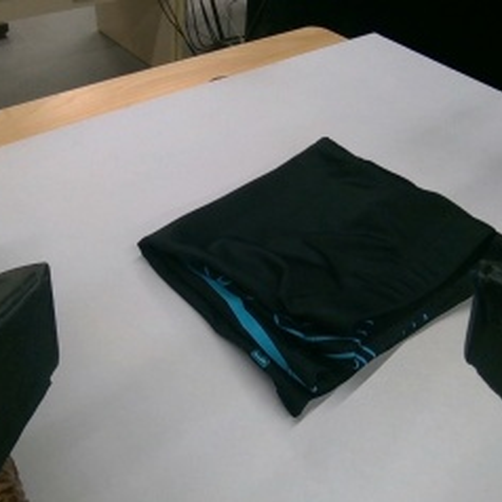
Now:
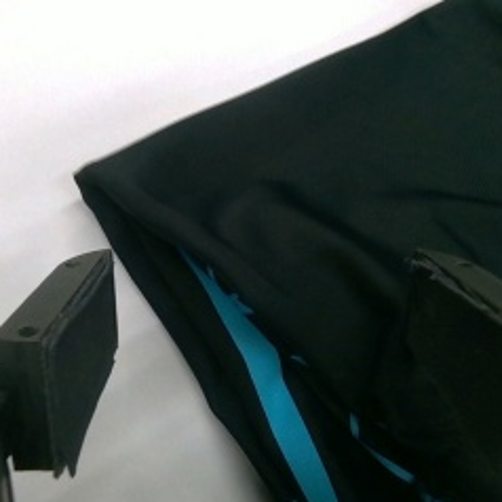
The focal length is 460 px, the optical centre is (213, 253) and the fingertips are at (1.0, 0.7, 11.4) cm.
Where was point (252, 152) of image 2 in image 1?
[220, 224]
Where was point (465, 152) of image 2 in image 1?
[317, 215]
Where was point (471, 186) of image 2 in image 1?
[320, 228]
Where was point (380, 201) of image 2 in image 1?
[279, 237]
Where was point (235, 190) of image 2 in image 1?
[214, 238]
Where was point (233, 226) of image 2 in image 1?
[215, 249]
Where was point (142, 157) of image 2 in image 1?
[172, 229]
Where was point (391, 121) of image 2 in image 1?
[283, 205]
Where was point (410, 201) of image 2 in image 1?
[293, 236]
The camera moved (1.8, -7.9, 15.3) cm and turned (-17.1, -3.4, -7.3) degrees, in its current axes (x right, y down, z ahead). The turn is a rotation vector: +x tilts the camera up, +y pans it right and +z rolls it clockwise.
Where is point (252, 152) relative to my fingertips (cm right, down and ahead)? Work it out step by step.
Match in image 1: (220, 224)
Lens distortion: small
Corrected for the turn = (220, 224) rotated by (17.1, 3.4, 7.3) degrees = (262, 82)
Shift in y = 82 - 152 = -70 px
Pixels from centre = 82 - 253 = -171 px
Depth = (focal length × move down - pixels from centre × move ahead) / shift = (460 × (-7.9) - (-171) × 15.3) / (-70) = (-3634 - (-2616.3)) / (-70) = -1017.7 / (-70) = 14.5 cm
Right of the camera = (x - centre x) × depth / focal length = (252 - 213) × 14.5 / 460 = 1.2 cm
Down from the camera = (y - centre y) × depth / focal length = (152 - 253) × 14.5 / 460 = -3.2 cm
From the fingertips = (right, down, depth) - fingertips = (1.2, -3.2, 14.5) - (1.0, 0.7, 11.4) = (0.2, -3.9, 3.1) cm
Would closing now pinch that exact spot? no
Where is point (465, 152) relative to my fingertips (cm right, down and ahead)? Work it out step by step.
Match in image 1: (317, 215)
Lens distortion: small
Corrected for the turn = (317, 215) rotated by (17.1, 3.4, 7.3) degrees = (368, 84)
Shift in x = 368 - 465 = -97 px
Pixels from centre = 368 - 213 = 155 px
Depth = (focal length × move right - pixels from centre × move ahead) / shift = (460 × 1.8 - 155 × 15.3) / (-97) = (828 - 2371.5) / (-97) = -1543.5 / (-97) = 15.9 cm
Right of the camera = (x - centre x) × depth / focal length = (465 - 213) × 15.9 / 460 = 8.7 cm
Down from the camera = (y - centre y) × depth / focal length = (152 - 253) × 15.9 / 460 = -3.5 cm
From the fingertips = (right, down, depth) - fingertips = (8.7, -3.5, 15.9) - (1.0, 0.7, 11.4) = (7.7, -4.2, 4.5) cm
Would closing now pinch that exact spot? no
